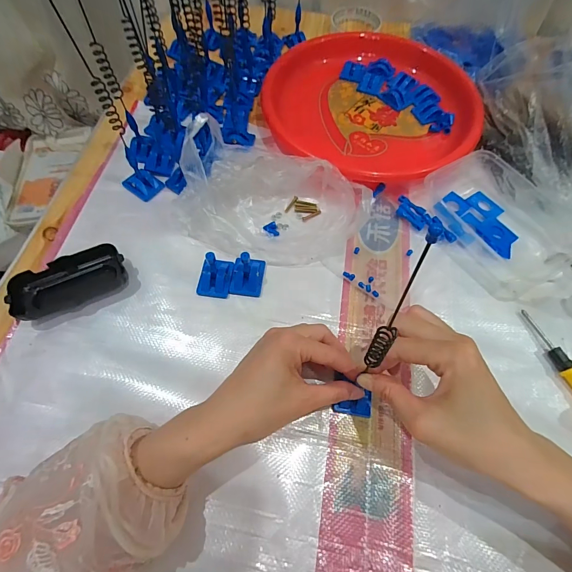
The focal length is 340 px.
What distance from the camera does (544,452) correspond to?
0.748ft

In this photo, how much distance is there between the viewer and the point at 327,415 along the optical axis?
0.32 m

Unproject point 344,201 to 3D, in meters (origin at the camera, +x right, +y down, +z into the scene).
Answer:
(0.071, -0.102, 0.415)

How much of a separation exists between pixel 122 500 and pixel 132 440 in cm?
4.5

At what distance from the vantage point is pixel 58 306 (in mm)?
361

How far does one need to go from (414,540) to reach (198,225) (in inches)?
14.05

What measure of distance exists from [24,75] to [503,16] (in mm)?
1023

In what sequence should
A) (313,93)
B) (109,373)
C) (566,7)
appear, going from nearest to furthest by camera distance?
1. (109,373)
2. (313,93)
3. (566,7)

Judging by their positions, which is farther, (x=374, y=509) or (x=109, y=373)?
(x=109, y=373)

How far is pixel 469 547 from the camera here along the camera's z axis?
278 millimetres

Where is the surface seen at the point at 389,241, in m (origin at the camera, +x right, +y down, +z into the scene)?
(0.124, -0.053, 0.412)

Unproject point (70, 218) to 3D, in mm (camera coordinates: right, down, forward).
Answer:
(-262, -82, 417)

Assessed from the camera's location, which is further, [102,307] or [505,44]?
[505,44]

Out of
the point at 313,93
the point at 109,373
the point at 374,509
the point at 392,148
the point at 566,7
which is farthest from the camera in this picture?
the point at 566,7

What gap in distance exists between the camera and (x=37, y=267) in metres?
0.38

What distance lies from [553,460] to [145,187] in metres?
0.48

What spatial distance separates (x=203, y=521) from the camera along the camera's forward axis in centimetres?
27.9

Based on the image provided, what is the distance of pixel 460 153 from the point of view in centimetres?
45.8

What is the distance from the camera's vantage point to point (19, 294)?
0.35 m

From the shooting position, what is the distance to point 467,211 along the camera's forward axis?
0.42 meters

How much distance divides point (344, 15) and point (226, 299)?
58.9 cm

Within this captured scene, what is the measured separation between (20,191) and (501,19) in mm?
1063
